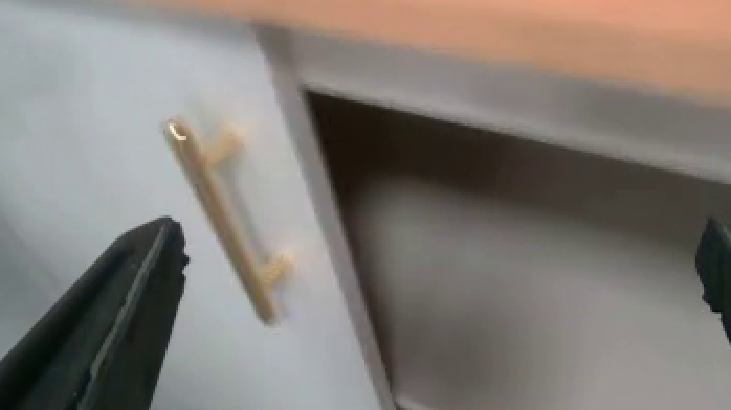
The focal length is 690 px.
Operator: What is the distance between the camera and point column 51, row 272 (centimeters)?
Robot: 64 cm
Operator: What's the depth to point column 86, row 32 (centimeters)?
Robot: 31 cm
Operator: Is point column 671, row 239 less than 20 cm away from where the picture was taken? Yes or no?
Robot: No
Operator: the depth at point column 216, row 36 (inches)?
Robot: 11 in
